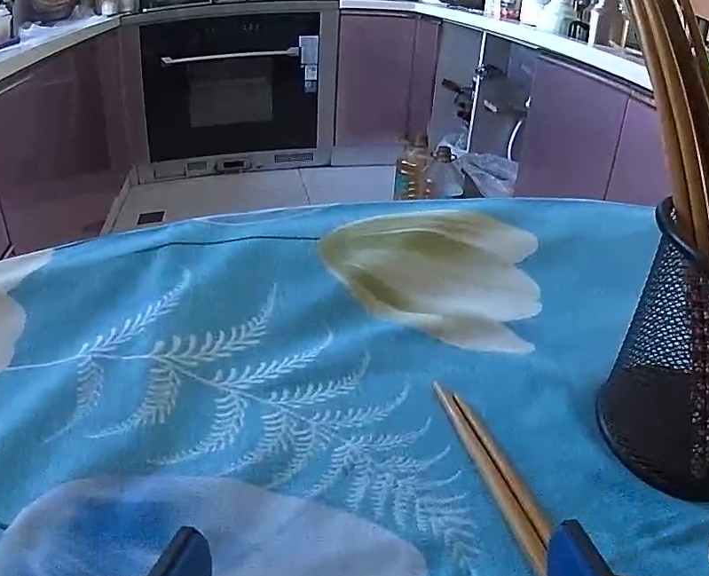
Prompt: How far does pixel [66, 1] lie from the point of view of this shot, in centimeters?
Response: That's 207.2 centimeters.

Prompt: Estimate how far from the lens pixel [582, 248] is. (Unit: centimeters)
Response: Estimated at 33.5 centimeters.

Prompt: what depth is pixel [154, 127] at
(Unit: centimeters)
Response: About 222.9 centimeters.

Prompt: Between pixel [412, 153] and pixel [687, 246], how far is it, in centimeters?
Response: Close to 183.2 centimeters.

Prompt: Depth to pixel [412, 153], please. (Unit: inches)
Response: 75.7 inches from the camera.

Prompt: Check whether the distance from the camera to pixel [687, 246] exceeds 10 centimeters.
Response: Yes.

